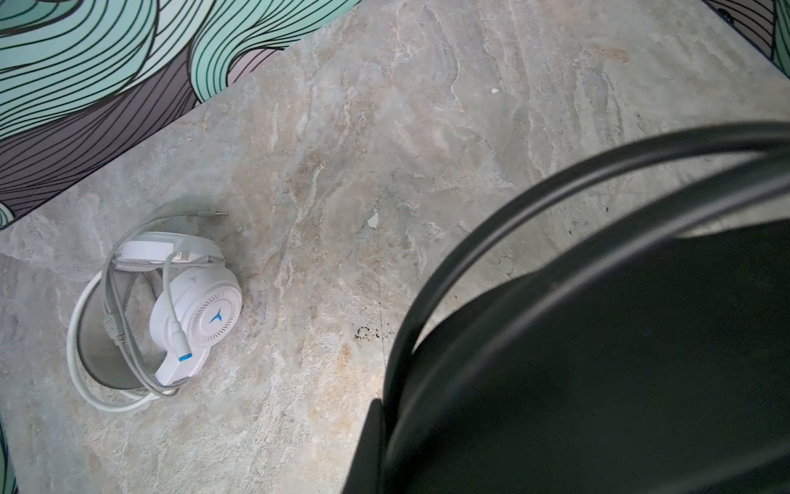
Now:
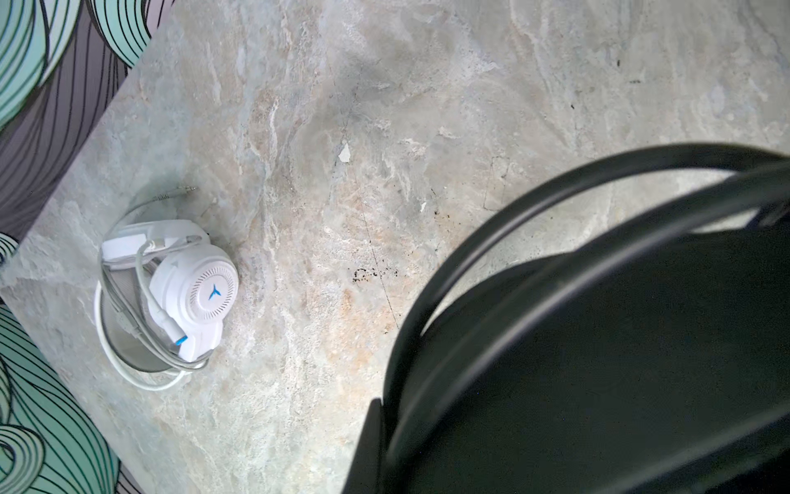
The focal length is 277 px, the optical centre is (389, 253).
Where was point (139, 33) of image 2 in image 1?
[219, 80]
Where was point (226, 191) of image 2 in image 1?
[254, 224]
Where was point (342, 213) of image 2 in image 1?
[359, 270]
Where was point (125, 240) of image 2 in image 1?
[152, 245]
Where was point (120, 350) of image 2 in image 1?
[86, 355]
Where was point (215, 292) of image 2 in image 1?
[217, 316]
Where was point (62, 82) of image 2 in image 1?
[137, 96]
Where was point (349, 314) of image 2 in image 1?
[342, 371]
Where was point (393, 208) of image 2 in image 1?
[407, 277]
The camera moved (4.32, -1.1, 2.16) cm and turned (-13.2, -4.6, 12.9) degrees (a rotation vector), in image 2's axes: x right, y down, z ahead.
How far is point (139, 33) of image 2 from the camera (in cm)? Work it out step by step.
In image 1: (219, 80)
Lens distortion: small, but non-square pixels can throw off triangulation
Depth ~ 38.6 cm
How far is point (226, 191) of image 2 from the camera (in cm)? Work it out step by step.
In image 1: (254, 224)
Lens distortion: small
With the camera's turn undone = (254, 224) rotated by (13.2, 4.6, -12.9) degrees = (266, 189)
Parallax in x = 266 - 226 = 40 px
Pixels from centre = 266 - 389 = -123 px
Depth = (focal length * move right - pixels from centre * move ahead) / parallax = (277 * 4.32 - (-123) * 2.16) / 40 = (1196.64 - (-265.68)) / 40 = 1462.32 / 40 = 36.6 cm
